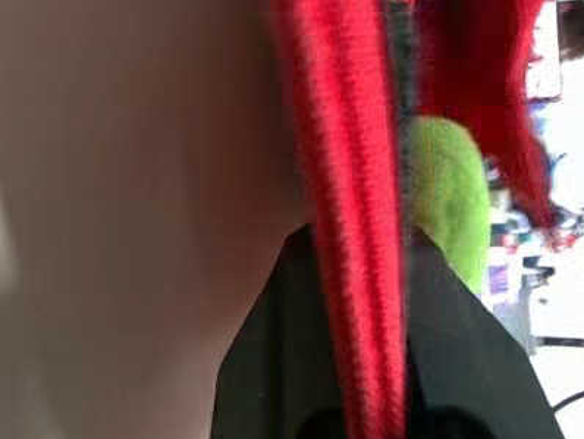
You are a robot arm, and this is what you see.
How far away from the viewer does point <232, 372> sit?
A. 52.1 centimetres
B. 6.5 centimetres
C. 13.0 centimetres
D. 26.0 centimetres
B
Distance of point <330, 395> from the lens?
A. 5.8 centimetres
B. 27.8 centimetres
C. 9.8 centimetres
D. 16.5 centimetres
A
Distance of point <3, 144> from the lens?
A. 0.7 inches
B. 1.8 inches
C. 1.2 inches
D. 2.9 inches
D
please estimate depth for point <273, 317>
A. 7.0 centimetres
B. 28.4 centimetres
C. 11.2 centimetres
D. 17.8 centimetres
A
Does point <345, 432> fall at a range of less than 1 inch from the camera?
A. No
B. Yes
A
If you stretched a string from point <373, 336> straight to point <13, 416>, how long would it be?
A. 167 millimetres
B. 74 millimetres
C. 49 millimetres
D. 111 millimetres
C
